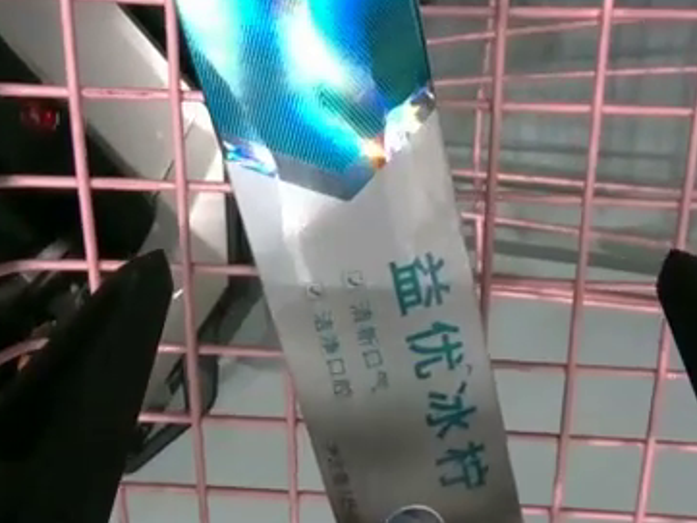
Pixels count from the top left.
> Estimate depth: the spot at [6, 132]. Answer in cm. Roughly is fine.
64 centimeters
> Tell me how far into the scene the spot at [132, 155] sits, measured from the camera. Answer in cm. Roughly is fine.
60 centimeters
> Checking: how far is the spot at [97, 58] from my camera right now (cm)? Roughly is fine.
59 centimeters
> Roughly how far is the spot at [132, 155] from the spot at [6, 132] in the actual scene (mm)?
145 millimeters
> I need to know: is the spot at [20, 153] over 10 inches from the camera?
yep
